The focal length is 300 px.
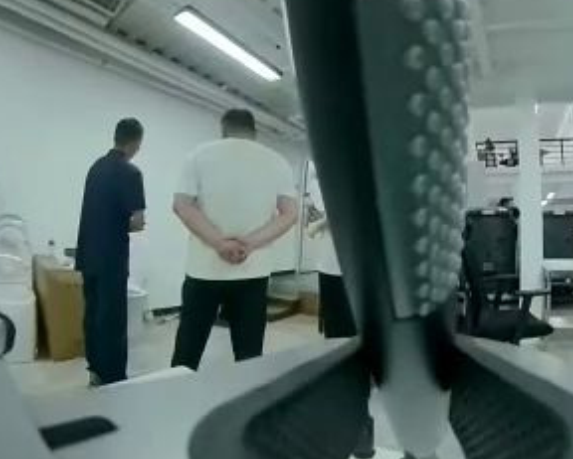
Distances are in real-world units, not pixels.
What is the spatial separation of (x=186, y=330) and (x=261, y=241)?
0.598 metres

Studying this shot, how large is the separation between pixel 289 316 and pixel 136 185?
2609 mm

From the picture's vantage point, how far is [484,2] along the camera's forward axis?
1.619m

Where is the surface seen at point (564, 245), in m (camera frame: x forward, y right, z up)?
(2.228, 2.802, -0.258)

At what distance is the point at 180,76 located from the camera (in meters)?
3.306

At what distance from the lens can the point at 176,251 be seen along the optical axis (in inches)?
153.47

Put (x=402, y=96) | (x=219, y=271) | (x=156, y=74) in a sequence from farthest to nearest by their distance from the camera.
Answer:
(x=156, y=74) > (x=219, y=271) > (x=402, y=96)

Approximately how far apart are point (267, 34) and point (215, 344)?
2879 millimetres

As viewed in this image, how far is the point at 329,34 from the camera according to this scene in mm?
48

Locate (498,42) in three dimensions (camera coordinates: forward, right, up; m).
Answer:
(2.013, 1.870, 1.809)

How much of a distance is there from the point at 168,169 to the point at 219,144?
2.476m

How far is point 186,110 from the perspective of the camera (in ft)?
12.525

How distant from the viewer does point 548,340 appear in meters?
2.056

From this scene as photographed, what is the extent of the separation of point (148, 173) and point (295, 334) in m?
2.394

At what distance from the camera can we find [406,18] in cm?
4.0

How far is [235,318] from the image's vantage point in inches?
61.77

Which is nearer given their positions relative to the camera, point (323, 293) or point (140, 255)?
point (323, 293)

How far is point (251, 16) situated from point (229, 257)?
6.939ft

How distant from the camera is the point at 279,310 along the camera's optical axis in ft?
12.604

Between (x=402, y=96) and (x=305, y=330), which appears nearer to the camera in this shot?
(x=402, y=96)

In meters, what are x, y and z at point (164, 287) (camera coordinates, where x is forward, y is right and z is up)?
(3.763, -1.459, -0.677)

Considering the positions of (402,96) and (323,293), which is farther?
(323,293)

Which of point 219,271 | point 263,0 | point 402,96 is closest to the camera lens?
point 402,96
